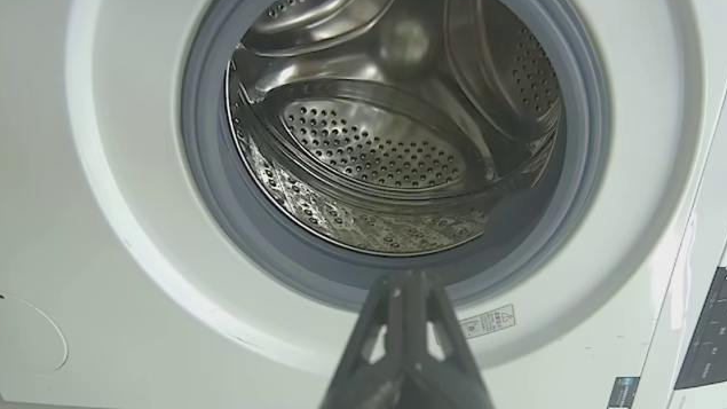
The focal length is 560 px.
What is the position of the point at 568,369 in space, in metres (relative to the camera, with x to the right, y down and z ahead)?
(0.202, 0.162, 0.529)

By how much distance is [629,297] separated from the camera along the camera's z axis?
1.589 ft

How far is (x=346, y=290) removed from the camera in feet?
1.779

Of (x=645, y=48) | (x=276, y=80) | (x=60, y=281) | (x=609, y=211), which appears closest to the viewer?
(x=645, y=48)

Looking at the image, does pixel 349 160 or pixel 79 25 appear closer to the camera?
pixel 79 25

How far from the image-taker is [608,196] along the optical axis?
0.455 metres

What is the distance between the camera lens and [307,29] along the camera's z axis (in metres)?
0.798

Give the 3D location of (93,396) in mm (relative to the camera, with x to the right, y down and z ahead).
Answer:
(-294, 210, 624)

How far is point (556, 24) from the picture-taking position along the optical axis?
1.324ft

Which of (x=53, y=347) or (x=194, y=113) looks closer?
(x=194, y=113)

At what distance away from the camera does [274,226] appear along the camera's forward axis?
54.1 centimetres

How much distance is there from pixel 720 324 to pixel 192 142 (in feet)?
1.662

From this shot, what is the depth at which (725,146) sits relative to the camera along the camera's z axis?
415mm

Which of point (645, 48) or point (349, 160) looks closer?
point (645, 48)

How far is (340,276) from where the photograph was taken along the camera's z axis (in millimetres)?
550

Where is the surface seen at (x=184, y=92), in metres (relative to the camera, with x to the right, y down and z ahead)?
(-0.138, -0.087, 0.462)

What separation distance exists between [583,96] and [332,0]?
17.67 inches

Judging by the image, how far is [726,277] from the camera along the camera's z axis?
47.3 cm

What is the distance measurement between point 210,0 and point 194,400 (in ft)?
1.316

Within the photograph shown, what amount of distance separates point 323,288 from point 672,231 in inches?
12.49

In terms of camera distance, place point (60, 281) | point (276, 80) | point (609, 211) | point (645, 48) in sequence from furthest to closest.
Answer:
point (276, 80), point (60, 281), point (609, 211), point (645, 48)

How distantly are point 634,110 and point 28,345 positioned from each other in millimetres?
623

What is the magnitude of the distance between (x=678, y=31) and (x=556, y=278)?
226mm
